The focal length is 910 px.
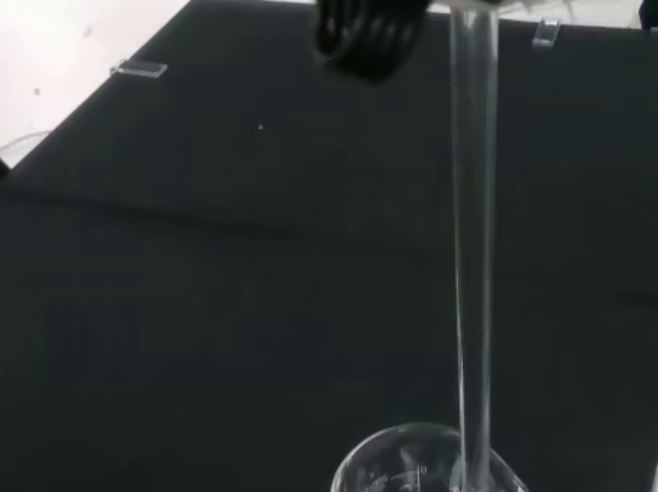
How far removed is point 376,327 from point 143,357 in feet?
0.439

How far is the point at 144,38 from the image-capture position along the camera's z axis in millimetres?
2508

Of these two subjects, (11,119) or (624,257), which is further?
(11,119)

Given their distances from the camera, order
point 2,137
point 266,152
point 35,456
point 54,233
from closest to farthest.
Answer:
point 35,456
point 54,233
point 266,152
point 2,137

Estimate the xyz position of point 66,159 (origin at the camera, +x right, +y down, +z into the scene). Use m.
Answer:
(-0.197, -0.065, 0.692)

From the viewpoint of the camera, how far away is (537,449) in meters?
0.455

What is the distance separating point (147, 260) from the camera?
593 millimetres

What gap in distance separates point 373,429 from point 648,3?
1959 mm

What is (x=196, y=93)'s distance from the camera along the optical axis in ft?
2.475

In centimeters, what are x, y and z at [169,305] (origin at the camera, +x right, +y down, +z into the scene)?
(-9.7, 3.6, 55.8)

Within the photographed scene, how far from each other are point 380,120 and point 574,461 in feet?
1.088

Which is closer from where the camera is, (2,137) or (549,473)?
(549,473)

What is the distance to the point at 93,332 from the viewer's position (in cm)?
54.5

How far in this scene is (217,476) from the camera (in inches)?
18.04

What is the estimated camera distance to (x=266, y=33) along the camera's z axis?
2.713 ft

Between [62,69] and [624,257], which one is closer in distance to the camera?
[624,257]

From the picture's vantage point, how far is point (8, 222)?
636 millimetres

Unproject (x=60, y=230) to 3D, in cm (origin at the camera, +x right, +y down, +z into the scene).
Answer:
(-18.2, -1.1, 62.5)

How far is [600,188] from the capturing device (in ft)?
2.006

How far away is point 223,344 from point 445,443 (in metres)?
0.207

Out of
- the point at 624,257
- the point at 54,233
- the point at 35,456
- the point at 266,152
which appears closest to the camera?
the point at 35,456

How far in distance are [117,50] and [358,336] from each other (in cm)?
211.3

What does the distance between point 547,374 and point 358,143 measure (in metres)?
0.256
